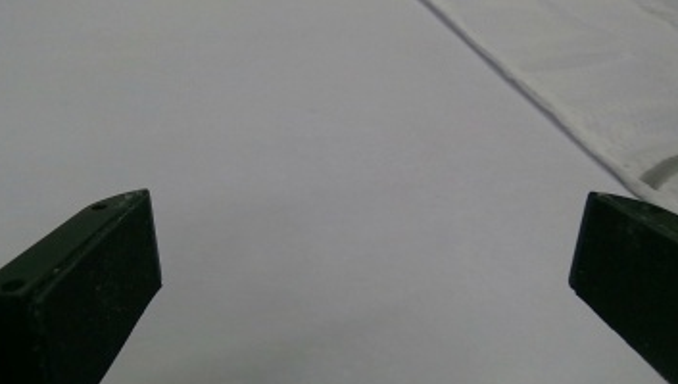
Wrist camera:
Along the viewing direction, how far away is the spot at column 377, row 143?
9.1 in
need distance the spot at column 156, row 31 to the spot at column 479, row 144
8.3 in
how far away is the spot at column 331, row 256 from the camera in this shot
6.9 in
